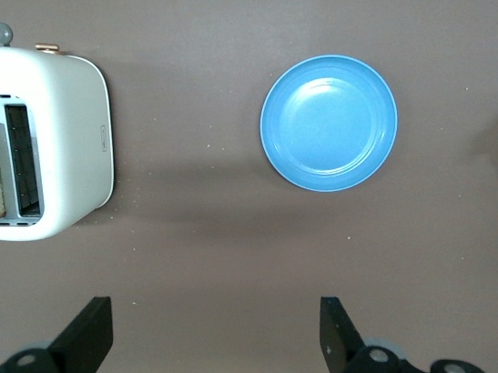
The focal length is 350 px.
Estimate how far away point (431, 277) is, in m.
0.585
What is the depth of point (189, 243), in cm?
58.2
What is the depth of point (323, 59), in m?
0.499
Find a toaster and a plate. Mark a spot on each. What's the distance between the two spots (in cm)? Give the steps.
Toaster: pixel (43, 95), depth ≈ 37.9 cm
Plate: pixel (329, 114), depth ≈ 52.5 cm
Difference across the image ≈ 34.6 cm
Depth difference = 52.5 − 37.9 = 14.6 cm
Total distance = √(difference across the image² + depth difference²) = √(34.6² + 14.6²) = 37.6 cm
